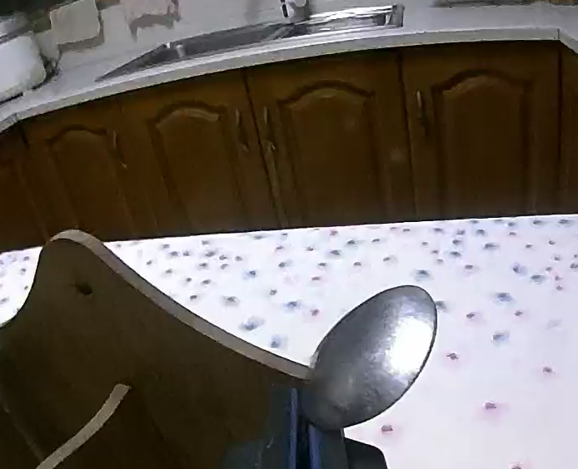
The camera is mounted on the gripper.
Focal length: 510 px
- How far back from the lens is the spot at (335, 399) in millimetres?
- approximately 107 millimeters
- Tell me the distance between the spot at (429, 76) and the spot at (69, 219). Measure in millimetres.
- approximately 1109 millimeters
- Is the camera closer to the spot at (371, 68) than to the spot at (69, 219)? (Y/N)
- Y
